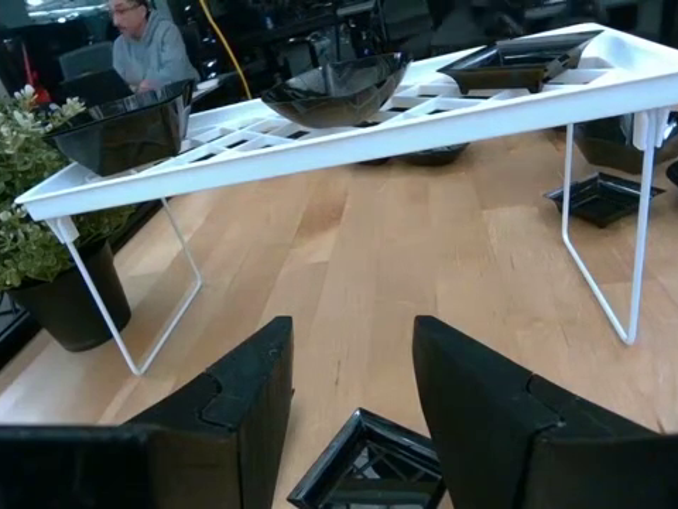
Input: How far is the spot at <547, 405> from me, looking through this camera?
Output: That's 6.6 cm.
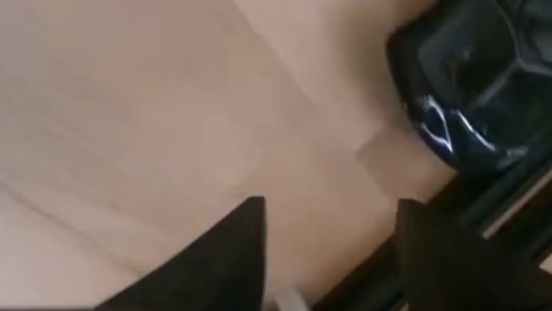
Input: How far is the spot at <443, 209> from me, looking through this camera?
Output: That's 19.8 cm.
